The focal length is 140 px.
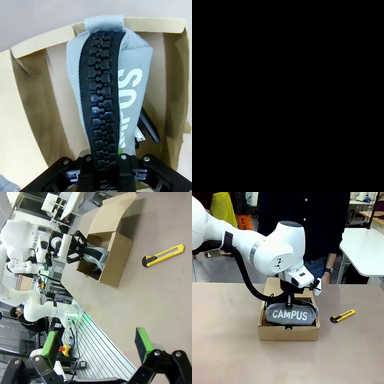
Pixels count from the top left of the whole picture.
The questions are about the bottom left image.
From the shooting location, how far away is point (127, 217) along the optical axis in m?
0.558

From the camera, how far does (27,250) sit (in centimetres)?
46.2

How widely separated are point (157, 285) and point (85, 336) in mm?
659

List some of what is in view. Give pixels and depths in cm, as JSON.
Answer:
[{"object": "knife", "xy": [162, 255], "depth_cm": 37.1}, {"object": "box", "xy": [116, 252], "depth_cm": 47.7}]

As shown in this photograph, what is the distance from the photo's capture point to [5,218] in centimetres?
425.1

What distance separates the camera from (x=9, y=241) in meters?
0.408

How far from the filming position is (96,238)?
678mm

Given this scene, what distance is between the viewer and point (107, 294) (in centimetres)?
56.5

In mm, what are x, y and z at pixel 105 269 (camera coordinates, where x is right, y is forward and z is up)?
(33, 477, 62)

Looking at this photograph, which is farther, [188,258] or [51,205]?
[51,205]

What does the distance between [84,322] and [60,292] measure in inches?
71.24

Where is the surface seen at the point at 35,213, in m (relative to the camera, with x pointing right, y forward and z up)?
(-2.542, 5.247, 3.213)

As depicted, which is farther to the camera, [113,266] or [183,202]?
[113,266]

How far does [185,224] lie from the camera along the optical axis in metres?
0.317

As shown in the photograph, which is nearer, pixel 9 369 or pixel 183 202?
pixel 9 369

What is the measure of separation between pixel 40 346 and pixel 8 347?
1765 mm

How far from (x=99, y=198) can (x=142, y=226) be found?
8.623 feet

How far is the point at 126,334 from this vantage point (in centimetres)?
42.8
